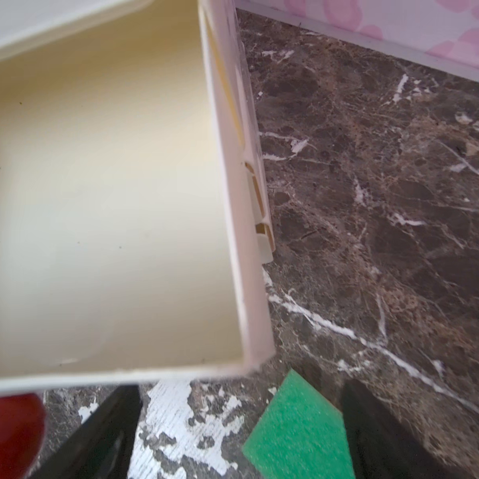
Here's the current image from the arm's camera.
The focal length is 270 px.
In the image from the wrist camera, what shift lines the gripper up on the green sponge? Correction is 0.042 m to the right and 0.130 m down.
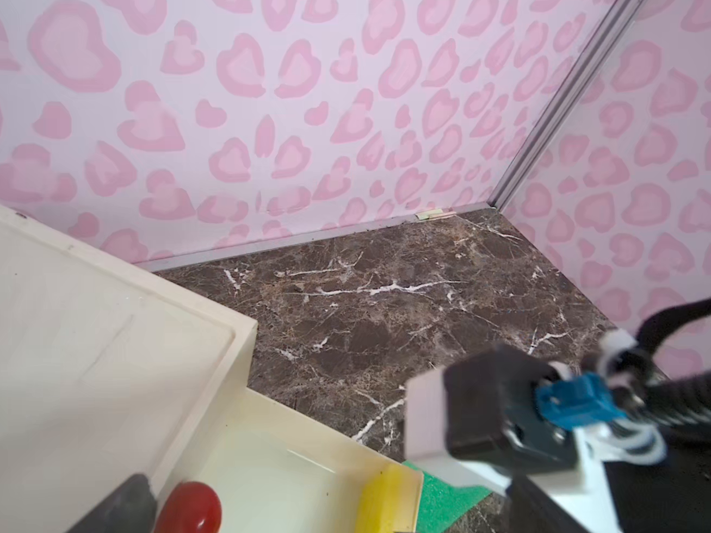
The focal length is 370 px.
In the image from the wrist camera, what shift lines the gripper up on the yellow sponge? Correction is 0.042 m to the right and 0.154 m down.
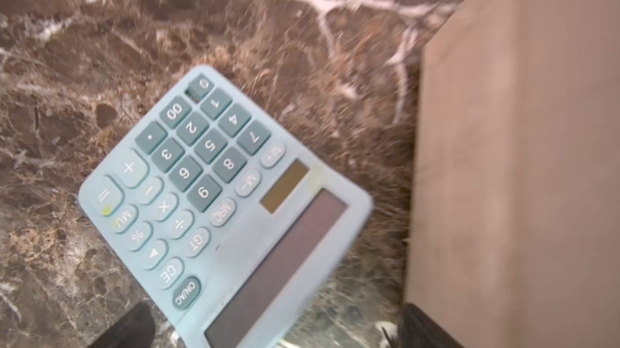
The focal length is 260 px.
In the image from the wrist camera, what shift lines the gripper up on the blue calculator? Correction is 0.024 m to the left and 0.002 m up.
